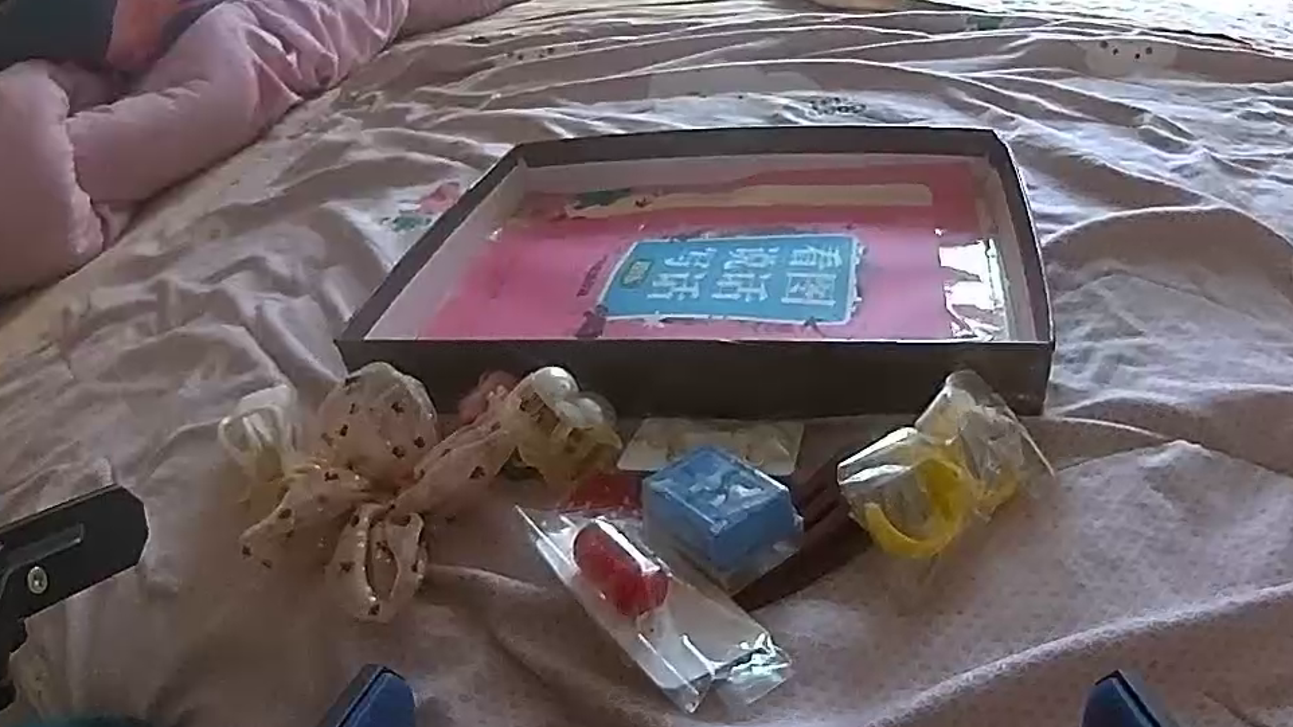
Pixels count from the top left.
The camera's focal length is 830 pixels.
(1) Check this for me: is the blue box located at [707, 504] narrower than 3 centimetres?
a) No
b) Yes
Solution: a) No
(2) In image coordinates, must the shallow dark box located at [648, 376] move up or down to reach the blue box located at [707, 504]?
a) down
b) up
Solution: a) down
